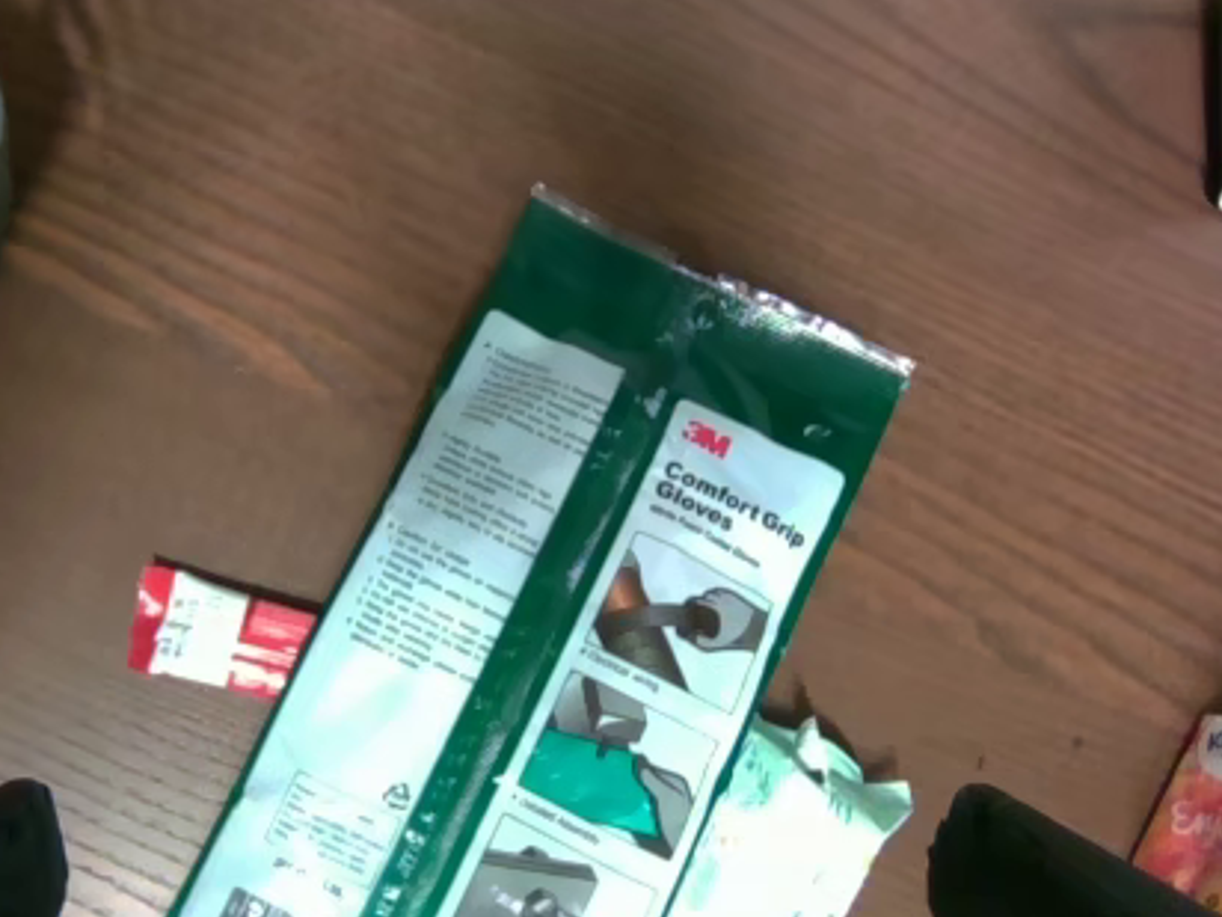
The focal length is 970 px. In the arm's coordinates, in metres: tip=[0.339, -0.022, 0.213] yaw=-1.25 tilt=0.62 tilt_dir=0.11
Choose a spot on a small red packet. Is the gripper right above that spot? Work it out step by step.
Small red packet: pixel (223, 633)
Spot straight below the gripper: (388, 707)
Offset right in the image ≈ -0.052 m
Offset up in the image ≈ 0.022 m
Image right, in the arm's axes = (cos(yaw), sin(yaw)) = (cos(-1.25), sin(-1.25)) = (0.315, -0.949)
Image up, in the arm's axes = (-sin(yaw), cos(yaw)) = (0.949, 0.315)
Move = offset right * image right + offset up * image up = -0.052 * (0.315, -0.949) + 0.022 * (0.949, 0.315) = (0.004, 0.056) m
New position = tip + move = (0.339, -0.022) + (0.004, 0.056) = (0.343, 0.034) m
Length of the move = sqrt(0.004^2 + 0.056^2) = 0.056 m
Lined up (within 0.02 m)? 0.056 >= 0.02, so no
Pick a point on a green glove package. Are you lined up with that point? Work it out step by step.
Green glove package: pixel (434, 885)
Spot straight below the gripper: (388, 707)
Offset right in the image ≈ 0.015 m
Offset up in the image ≈ -0.051 m
Image right, in the arm's axes = (cos(yaw), sin(yaw)) = (cos(-1.25), sin(-1.25)) = (0.315, -0.949)
Image up, in the arm's axes = (-sin(yaw), cos(yaw)) = (0.949, 0.315)
Move = offset right * image right + offset up * image up = 0.015 * (0.315, -0.949) + (-0.051) * (0.949, 0.315) = (-0.044, -0.030) m
New position = tip + move = (0.339, -0.022) + (-0.044, -0.030) = (0.295, -0.052) m
Length of the move = sqrt((-0.044)^2 + (-0.030)^2) = 0.053 m
Lined up (within 0.02 m)? 0.053 >= 0.02, so no
